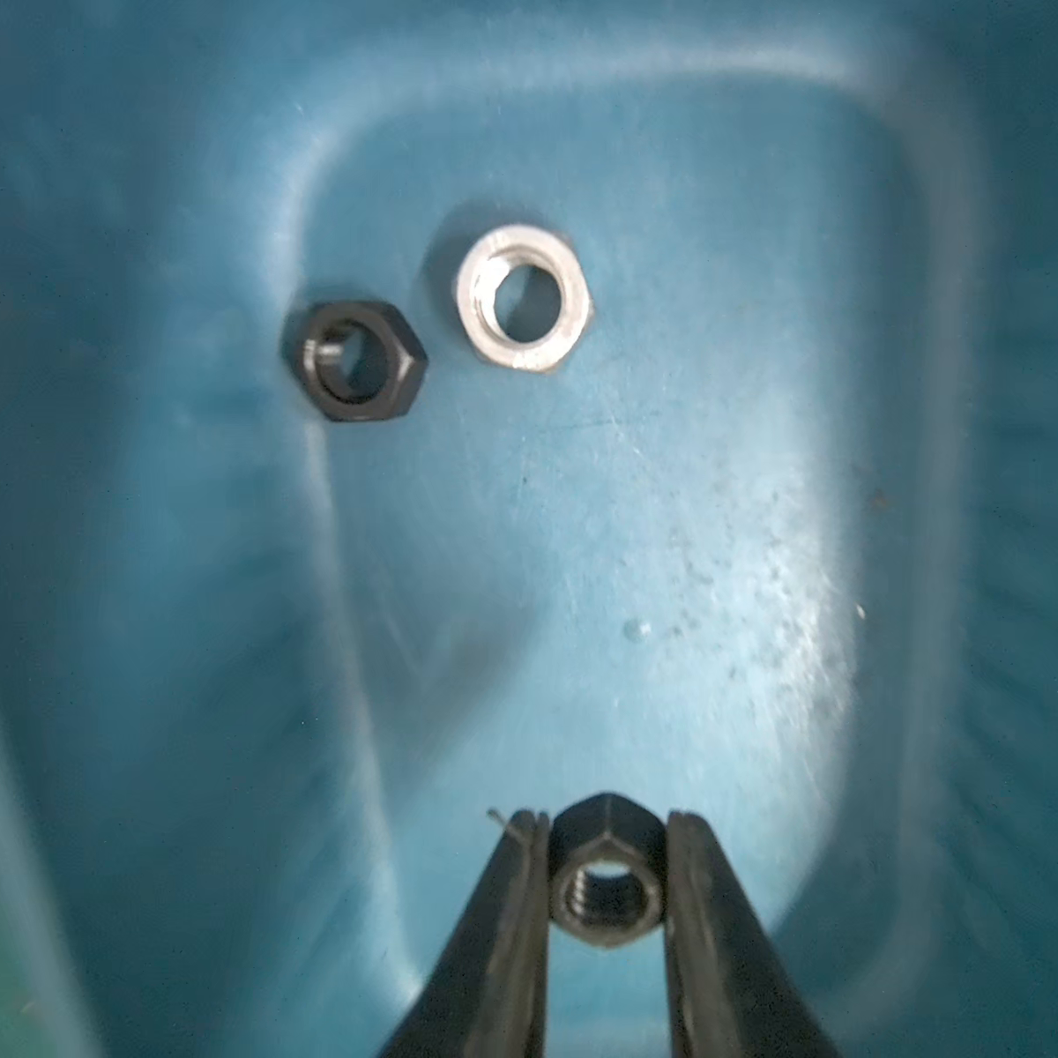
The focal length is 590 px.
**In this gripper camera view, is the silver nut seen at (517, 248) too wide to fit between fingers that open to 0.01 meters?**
yes

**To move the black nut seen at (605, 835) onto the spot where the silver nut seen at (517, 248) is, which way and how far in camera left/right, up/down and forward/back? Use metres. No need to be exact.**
left by 0.02 meters, then up by 0.09 meters, then forward by 0.02 meters

